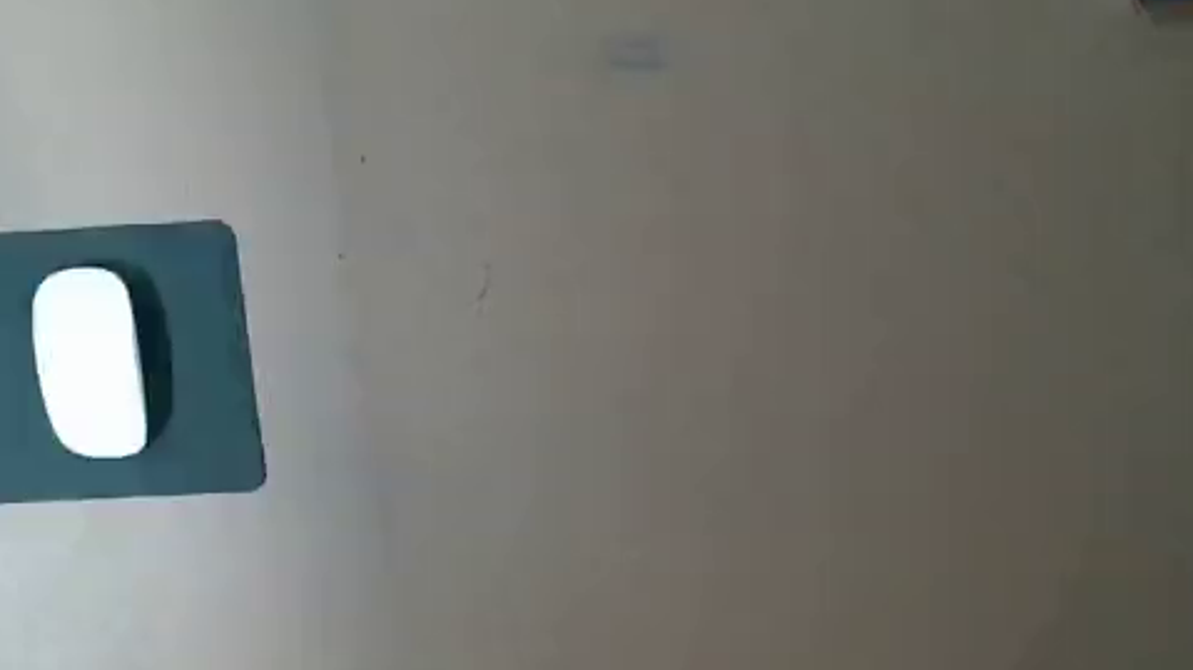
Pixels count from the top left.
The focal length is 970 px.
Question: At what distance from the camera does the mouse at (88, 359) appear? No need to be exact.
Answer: 22 inches.

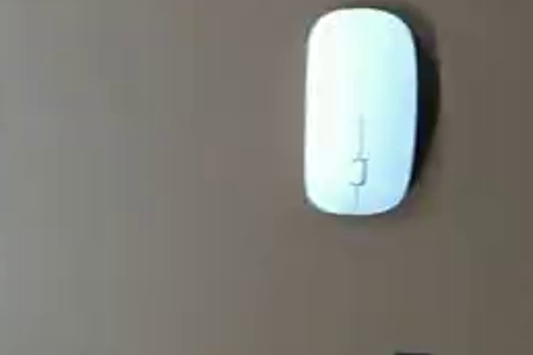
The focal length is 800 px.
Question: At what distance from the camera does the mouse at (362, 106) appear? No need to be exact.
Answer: 16 inches.

